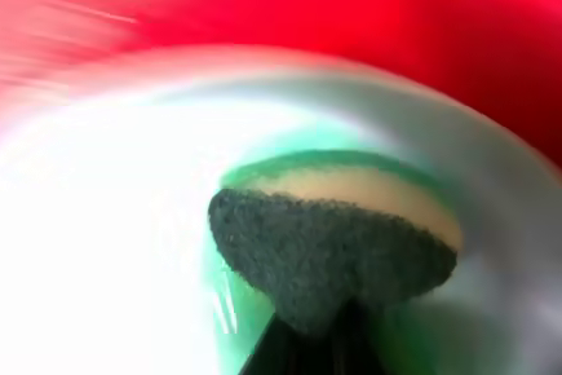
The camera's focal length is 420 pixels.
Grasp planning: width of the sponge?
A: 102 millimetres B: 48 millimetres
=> B
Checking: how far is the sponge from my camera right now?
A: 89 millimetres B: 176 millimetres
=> A
